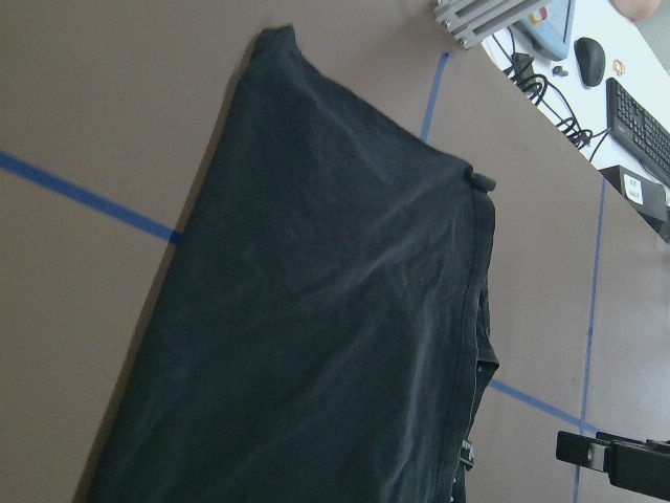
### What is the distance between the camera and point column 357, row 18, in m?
around 0.49 m

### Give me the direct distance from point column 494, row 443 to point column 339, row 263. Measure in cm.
around 29 cm

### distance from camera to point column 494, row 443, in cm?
around 54 cm

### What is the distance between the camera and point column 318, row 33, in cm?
around 45 cm

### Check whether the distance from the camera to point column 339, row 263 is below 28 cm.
no

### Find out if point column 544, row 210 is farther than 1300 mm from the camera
no

